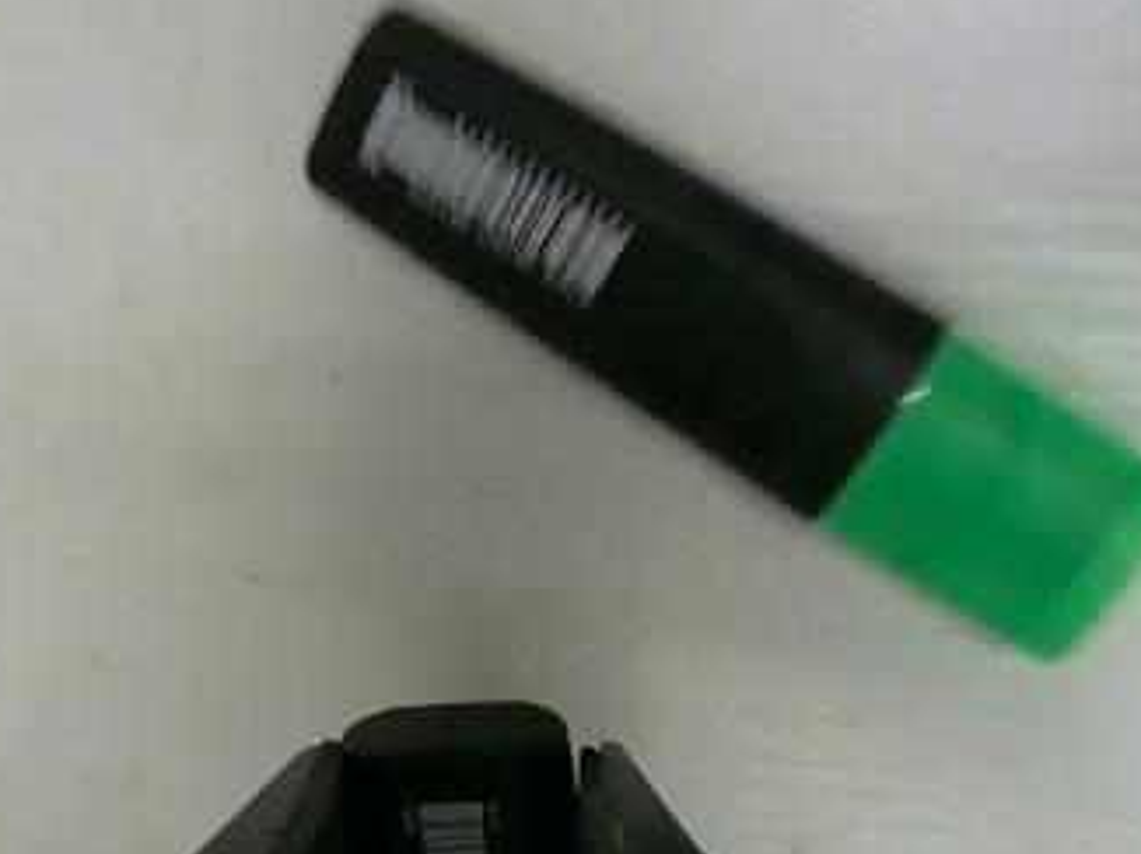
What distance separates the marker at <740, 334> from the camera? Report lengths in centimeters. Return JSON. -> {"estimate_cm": 15.0}
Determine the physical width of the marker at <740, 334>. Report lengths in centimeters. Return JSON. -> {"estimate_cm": 2.4}
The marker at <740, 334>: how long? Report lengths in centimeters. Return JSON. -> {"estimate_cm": 10.3}
